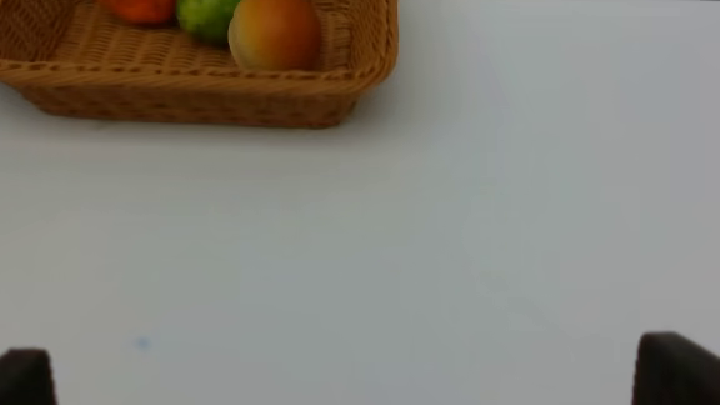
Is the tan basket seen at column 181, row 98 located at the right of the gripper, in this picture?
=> no
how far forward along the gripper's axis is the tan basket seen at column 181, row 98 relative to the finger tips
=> 408 mm
